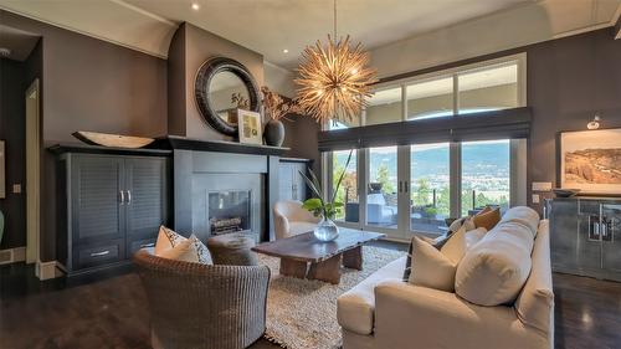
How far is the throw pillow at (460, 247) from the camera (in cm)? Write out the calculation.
Endpoints: (482, 227), (449, 260)
Actual span ~ 27.4 cm
Span in pixels = sqrt((482 - 449)**2 + (260 - 227)**2) = 47 px
Focal length ~ 300 px
Distance = focal length * actual span / span in pixels = 300 * 27.4 / 47 = 174.9 cm
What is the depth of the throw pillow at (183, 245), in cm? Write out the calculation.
Endpoints: (155, 245), (212, 259)
Actual span ~ 39.3 cm
Span in pixels = sqrt((212 - 155)**2 + (259 - 245)**2) = 59 px
Distance = focal length * actual span / span in pixels = 300 * 39.3 / 59 = 199.8 cm
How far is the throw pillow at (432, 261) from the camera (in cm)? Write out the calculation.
Endpoints: (428, 242), (423, 286)
Actual span ~ 24.4 cm
Span in pixels = sqrt((428 - 423)**2 + (286 - 242)**2) = 44 px
Distance = focal length * actual span / span in pixels = 300 * 24.4 / 44 = 166.4 cm
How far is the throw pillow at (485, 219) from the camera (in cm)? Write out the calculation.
Endpoints: (473, 218), (500, 218)
Actual span ~ 25.1 cm
Span in pixels = 500 - 473 = 27 px
Distance = focal length * actual span / span in pixels = 300 * 25.1 / 27 = 278.9 cm
